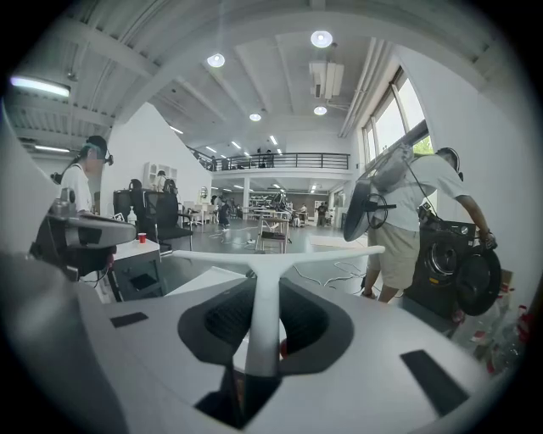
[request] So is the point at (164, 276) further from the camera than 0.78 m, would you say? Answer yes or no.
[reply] yes
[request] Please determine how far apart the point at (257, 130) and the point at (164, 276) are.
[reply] 7.02 m
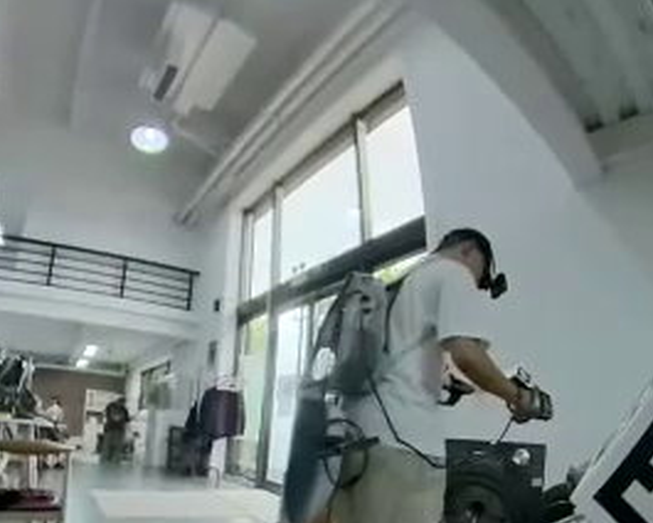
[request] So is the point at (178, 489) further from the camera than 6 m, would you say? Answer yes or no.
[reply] no
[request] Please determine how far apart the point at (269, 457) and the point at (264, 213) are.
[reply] 3.46 m
